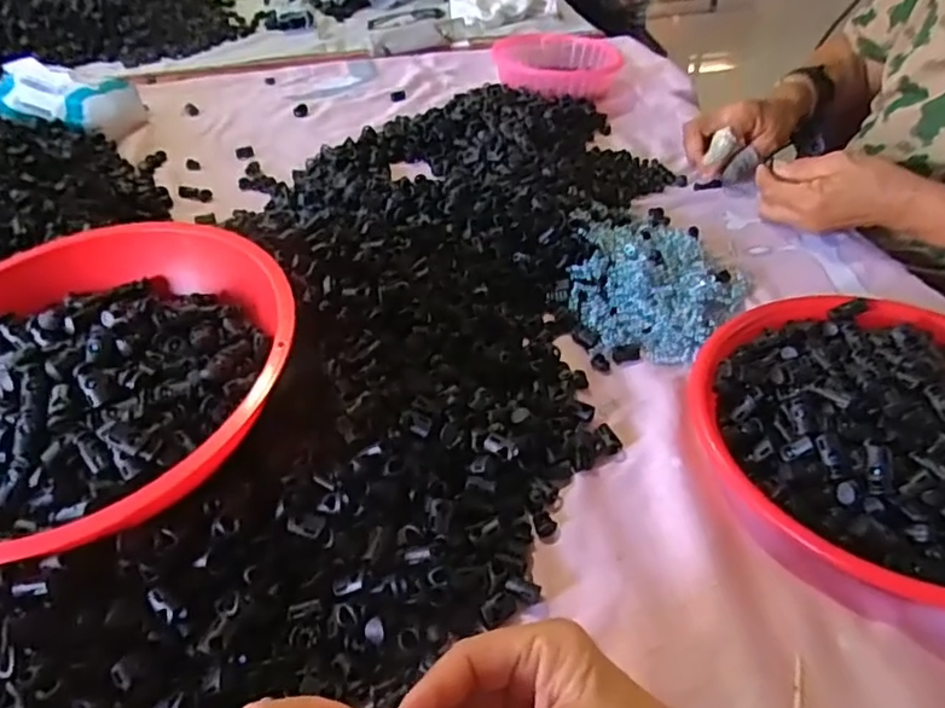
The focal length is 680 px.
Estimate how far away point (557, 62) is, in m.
0.893
